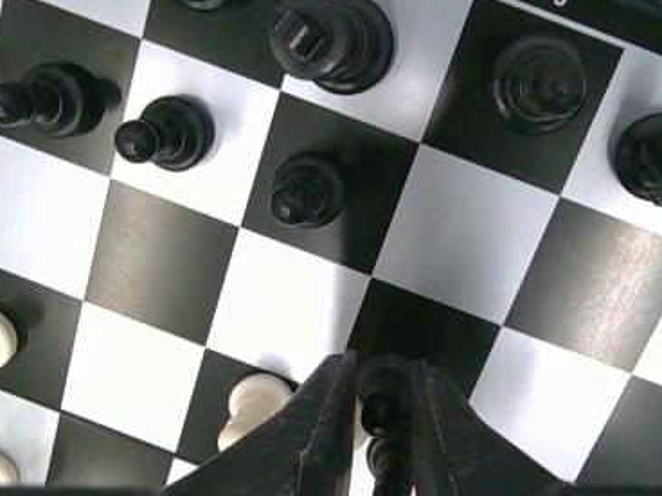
the board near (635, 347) lateral offset from the jaws (m) = 0.057 right
the small black pawn near (56, 101) left or right of hand = left
fingertips to the board along approach axis (m) = 0.009
gripper advance to level with the small black pawn near (56, 101) (m) = 0.041
